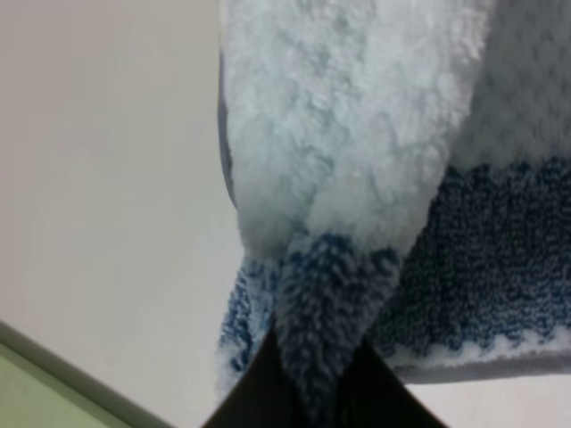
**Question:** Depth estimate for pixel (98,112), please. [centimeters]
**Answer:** Looks like 26 centimeters.

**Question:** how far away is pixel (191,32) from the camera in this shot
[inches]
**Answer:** 9 inches.

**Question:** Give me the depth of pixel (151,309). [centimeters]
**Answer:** Roughly 27 centimeters.

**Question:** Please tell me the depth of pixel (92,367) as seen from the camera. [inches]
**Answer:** Depth: 12 inches.

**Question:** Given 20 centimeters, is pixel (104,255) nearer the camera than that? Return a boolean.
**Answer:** False

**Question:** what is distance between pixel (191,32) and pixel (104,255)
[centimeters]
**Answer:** Just about 12 centimeters.

